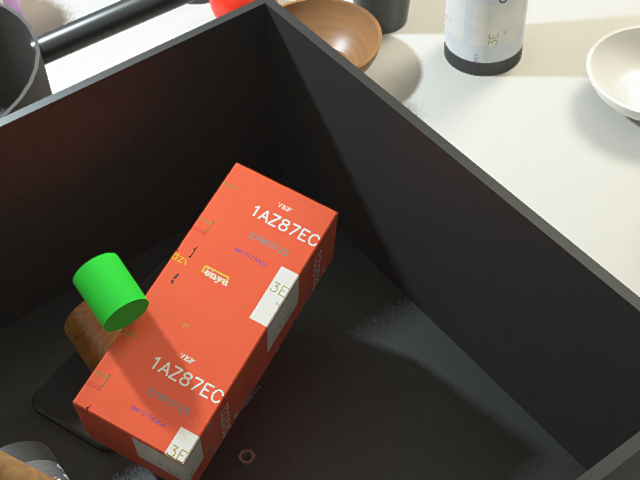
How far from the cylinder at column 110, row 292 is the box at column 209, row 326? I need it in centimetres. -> Around 6.2 cm
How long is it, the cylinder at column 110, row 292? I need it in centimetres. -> Around 4.2 cm
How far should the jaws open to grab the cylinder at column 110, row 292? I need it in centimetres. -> Around 2.8 cm
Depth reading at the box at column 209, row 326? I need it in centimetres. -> Around 62.6 cm
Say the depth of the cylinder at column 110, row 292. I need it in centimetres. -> Around 60.1 cm
